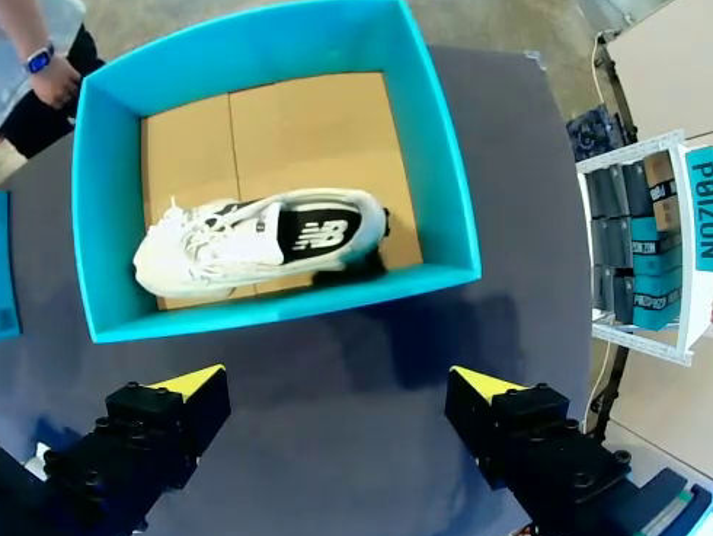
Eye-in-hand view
Does the camera see the spot at pixel (274, 361) from a shorter distance than the teal shoebox located at (274, 41)? Reply YES or NO.
NO
Distance of the spot at pixel (558, 147) from the lens (centimeters)? Use a full sentence.
The image puts the spot at pixel (558, 147) at a depth of 39.7 centimetres.
Tell me the distance from the camera to the spot at pixel (405, 54). I need it in centimeters. Use a full sentence.
The estimated depth of the spot at pixel (405, 54) from the camera is 26.5 centimetres.
How far from the camera would you say the spot at pixel (112, 131) is (centimeters)? Use a full sentence.
The estimated depth of the spot at pixel (112, 131) from the camera is 26.0 centimetres.
Range to the spot at pixel (563, 76) (centimeters)? Use a full sentence.
From the lens, the spot at pixel (563, 76) is about 123.1 centimetres away.
